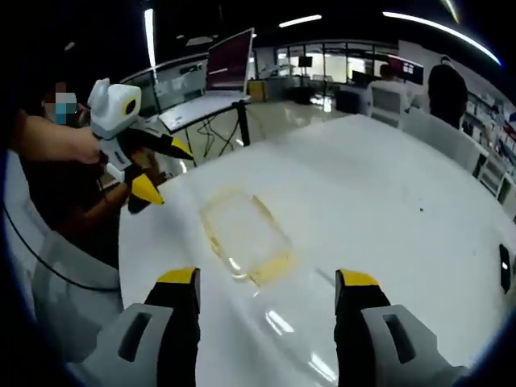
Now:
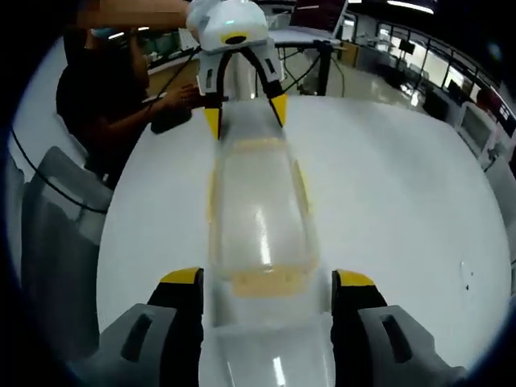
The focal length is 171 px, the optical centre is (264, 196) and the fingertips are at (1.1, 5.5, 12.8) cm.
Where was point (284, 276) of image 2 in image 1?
[281, 257]
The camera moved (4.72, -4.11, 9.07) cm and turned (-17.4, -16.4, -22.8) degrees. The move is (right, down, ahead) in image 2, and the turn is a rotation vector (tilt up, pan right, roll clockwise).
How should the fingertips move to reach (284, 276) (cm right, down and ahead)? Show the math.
In image 1: (281, 257)
Lens distortion: small
Corrected for the turn = (281, 257) rotated by (17.4, 16.4, 22.8) degrees = (314, 217)
Parallax in y = 217 - 276 = -59 px
Pixels from centre = 217 - 196 = 21 px
Depth = (focal length × move down - pixels from centre × move ahead) / parallax = (171 × (-4.11) - 21 × 9.07) / (-59) = (-702.81 - 190.47) / (-59) = -893.28 / (-59) = 15.1 cm
Right of the camera ≈ 1.9 cm
Down from the camera ≈ 7.7 cm
From the fingertips = (right, down, depth) - fingertips = (1.9, 7.7, 15.1) - (1.1, 5.5, 12.8) = (0.8, 2.2, 2.3) cm
Between the fingers? no
